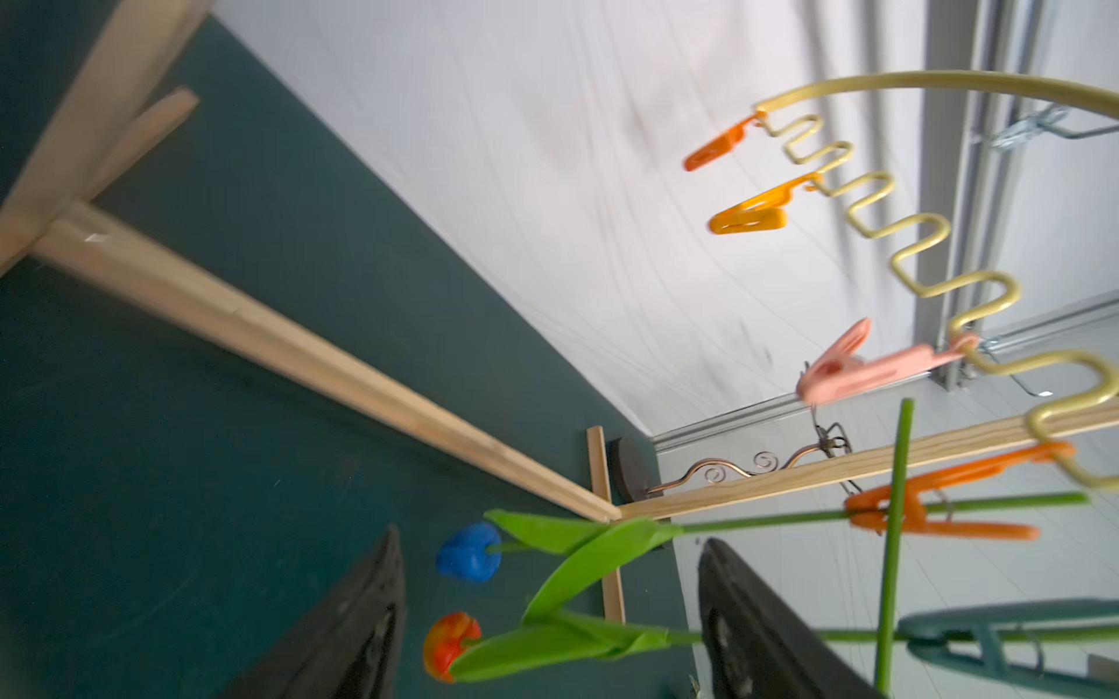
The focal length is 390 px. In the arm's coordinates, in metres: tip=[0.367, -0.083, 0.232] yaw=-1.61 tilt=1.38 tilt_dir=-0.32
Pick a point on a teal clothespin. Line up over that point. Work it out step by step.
Teal clothespin: pixel (1012, 620)
Where the gripper would land: (167, 647)
Error right in the picture: about 0.071 m
Error up in the picture: about -0.010 m (measured parallel to the ground, though from here the point appears above the landing spot)
Picture right, in the arm's axes = (cos(yaw), sin(yaw)) = (cos(-1.61), sin(-1.61)) = (-0.039, -0.999)
Picture up, in the arm's axes = (-sin(yaw), cos(yaw)) = (0.999, -0.039)
Move = error right * picture right + error up * picture up = 0.071 * (-0.039, -0.999) + (-0.010) * (0.999, -0.039) = (-0.013, -0.071) m
Target = tip + move = (0.367, -0.083) + (-0.013, -0.071) = (0.354, -0.154) m
Distance to move = sqrt((-0.013)^2 + (-0.071)^2) = 0.072 m
Lined up to begin with (within 0.02 m)? 0.072 >= 0.02, so no
